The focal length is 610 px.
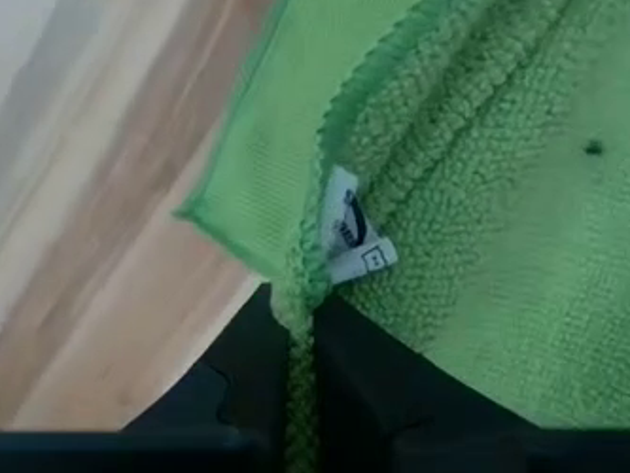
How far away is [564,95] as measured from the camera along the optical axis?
0.507ft

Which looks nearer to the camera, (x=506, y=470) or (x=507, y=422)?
(x=506, y=470)

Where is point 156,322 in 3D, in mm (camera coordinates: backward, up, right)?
(-223, -32, -59)

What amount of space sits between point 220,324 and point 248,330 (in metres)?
0.134

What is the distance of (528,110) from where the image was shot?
0.154m

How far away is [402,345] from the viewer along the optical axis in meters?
0.082

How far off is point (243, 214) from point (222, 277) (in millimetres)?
25

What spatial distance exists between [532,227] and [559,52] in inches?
1.68

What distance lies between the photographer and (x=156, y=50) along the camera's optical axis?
21.3cm

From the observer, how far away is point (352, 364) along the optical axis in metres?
0.076

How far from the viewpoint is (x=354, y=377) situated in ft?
0.237

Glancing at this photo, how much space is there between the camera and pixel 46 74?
0.229 metres

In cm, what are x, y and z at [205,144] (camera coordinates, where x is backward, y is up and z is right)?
(-21.0, 3.2, -3.9)

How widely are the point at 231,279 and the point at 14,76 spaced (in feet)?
0.413

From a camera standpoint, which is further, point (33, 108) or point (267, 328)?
point (33, 108)

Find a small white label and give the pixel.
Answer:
[347, 226]

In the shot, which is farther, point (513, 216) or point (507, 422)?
point (513, 216)

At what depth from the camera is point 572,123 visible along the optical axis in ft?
0.511
